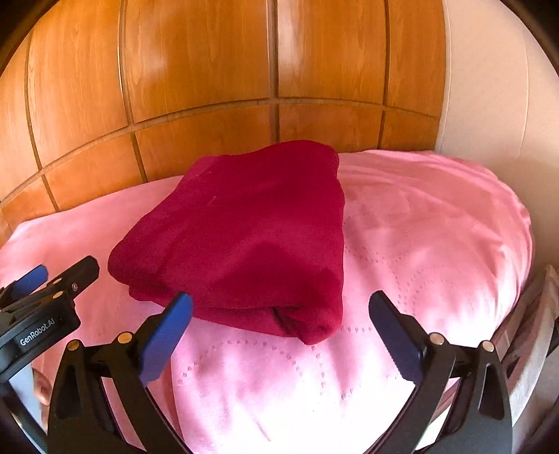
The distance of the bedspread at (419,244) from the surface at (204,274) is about 0.268 m.
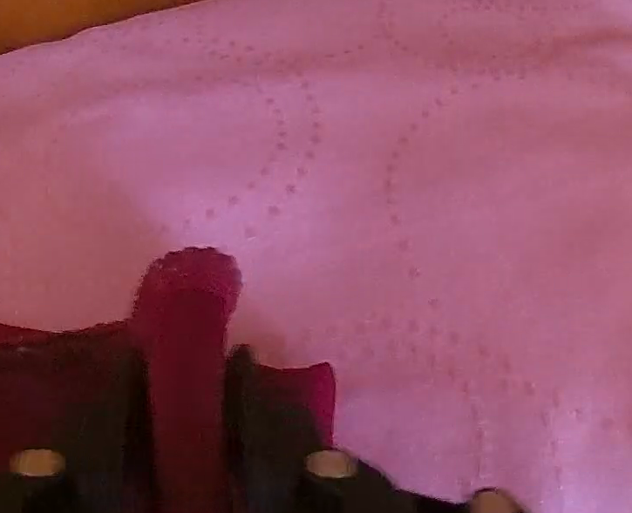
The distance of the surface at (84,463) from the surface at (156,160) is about 0.153 m.
